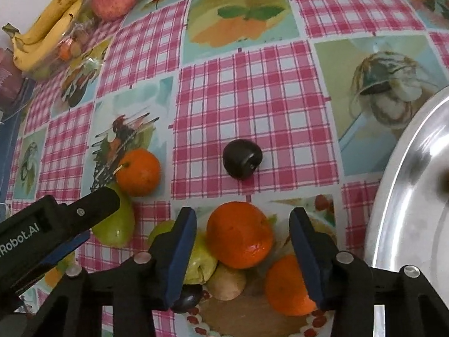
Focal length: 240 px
If the camera photo were rotated 360 degrees, which side of the orange located at 238,231 would the tangerine located at 137,177 appear on: right or left?
A: left
B: right
Answer: A
Suppose a toss meant for the orange located at 238,231 hit the green fruit located at 116,229 instead. Did it go wide to the right or left of the target, as seen by the camera?
A: right
B: left
Answer: B
The green fruit located at 116,229 gets reached by a sideways scan starting at the image centre if the scan goes which way, left or right?
A: right
B: left
Answer: B
Sweeping sideways from the photo's centre, which direction gets you to the tangerine located at 137,177 before you hit the edge, right or left?
A: left
B: right
Answer: A
